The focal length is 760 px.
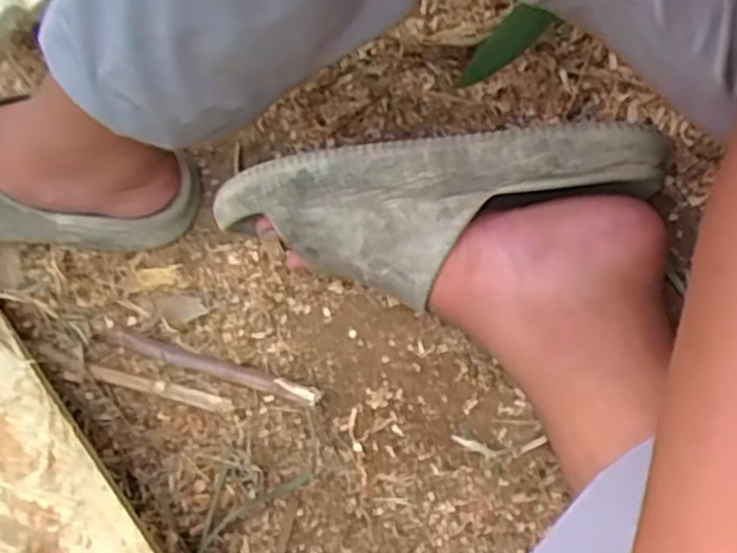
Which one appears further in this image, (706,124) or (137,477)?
(137,477)

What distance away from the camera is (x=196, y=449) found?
569 millimetres

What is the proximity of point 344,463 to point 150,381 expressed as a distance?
167 millimetres

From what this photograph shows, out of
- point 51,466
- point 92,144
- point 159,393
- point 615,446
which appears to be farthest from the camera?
point 159,393

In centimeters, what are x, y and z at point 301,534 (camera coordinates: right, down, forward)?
(-4.8, 18.6, 54.5)

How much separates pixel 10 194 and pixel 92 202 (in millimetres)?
60

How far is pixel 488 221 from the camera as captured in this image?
468mm

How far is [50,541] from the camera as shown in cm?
44.9

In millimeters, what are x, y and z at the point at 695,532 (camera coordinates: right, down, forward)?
(115, 90, 265)

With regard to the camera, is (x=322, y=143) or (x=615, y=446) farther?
(x=322, y=143)

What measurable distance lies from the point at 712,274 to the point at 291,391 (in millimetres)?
339

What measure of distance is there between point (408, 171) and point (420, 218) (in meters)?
0.030

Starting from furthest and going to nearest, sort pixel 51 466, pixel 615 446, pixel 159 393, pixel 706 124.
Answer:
pixel 159 393, pixel 51 466, pixel 615 446, pixel 706 124

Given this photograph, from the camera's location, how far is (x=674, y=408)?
0.290 meters

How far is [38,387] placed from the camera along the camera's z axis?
0.509 metres

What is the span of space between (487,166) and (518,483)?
0.692ft

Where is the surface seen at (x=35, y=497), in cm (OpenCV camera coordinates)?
(-20.5, 13.6, 46.6)

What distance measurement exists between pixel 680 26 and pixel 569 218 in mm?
164

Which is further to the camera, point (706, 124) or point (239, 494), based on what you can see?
point (239, 494)

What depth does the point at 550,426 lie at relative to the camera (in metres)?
0.450

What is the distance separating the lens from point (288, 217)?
494mm

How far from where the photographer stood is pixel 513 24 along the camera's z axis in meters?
0.549

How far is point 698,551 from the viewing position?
10.37 inches
